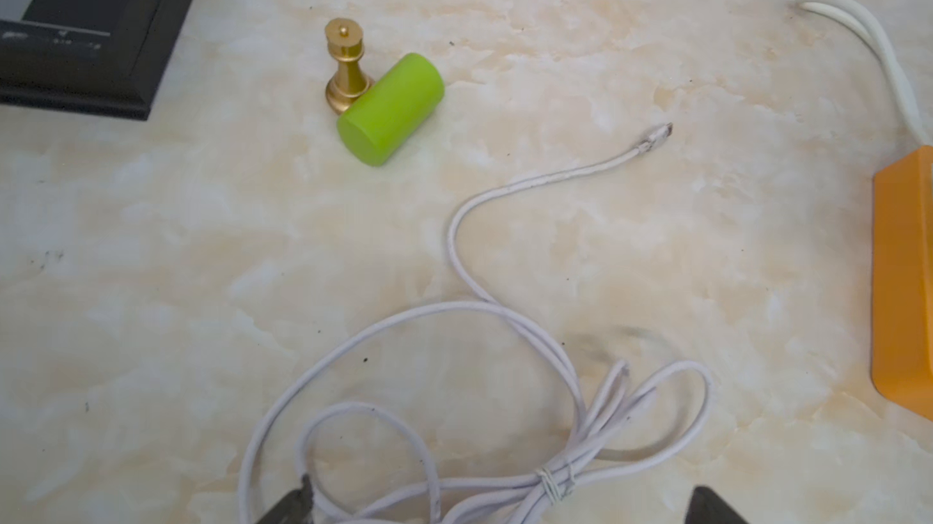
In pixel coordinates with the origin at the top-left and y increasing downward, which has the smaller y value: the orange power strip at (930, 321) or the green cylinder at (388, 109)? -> The green cylinder
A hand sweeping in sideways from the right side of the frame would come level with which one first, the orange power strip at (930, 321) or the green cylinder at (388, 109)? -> The orange power strip
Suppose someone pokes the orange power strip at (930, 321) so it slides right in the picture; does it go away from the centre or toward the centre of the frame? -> Away from the centre
